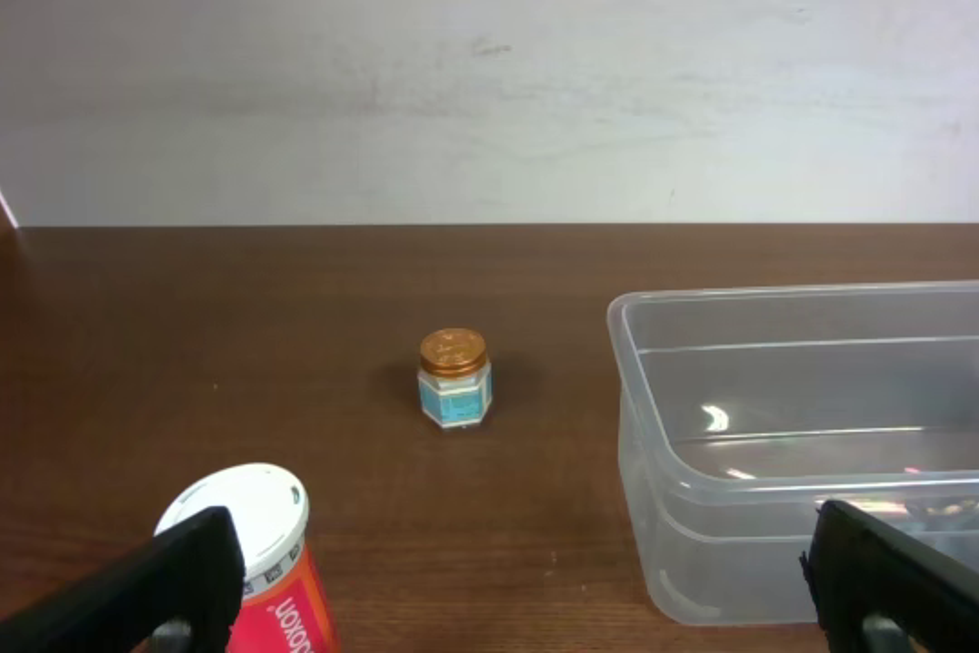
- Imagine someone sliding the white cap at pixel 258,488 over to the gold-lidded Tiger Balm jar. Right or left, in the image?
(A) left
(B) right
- B
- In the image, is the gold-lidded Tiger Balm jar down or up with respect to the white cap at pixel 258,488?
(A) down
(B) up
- B
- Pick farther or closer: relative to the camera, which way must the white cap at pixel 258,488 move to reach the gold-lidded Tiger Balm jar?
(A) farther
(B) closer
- A
